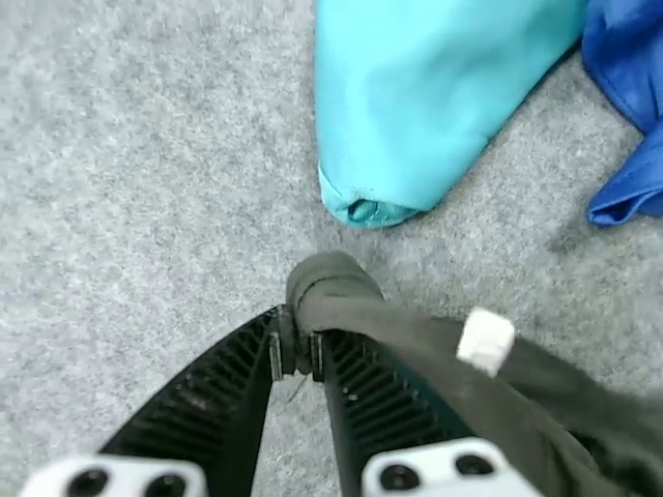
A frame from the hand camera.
Which has the lower depth value, the spot at pixel (615, 170) or the spot at pixel (342, 58)?
the spot at pixel (342, 58)
What's the distance to the spot at pixel (294, 225) from the camera position? Roughly is fine.
181 millimeters
Depth reading at the spot at pixel (182, 342)? Roughly is fine.
187 millimeters
Estimate how far from the lens the spot at pixel (63, 203) is. Roughly is fine.
183 millimeters
Find the depth of the spot at pixel (585, 90). Roughly is fine.
172 millimeters
How far does the camera sit from the spot at pixel (180, 211)? Roughly is fine.
182 millimeters
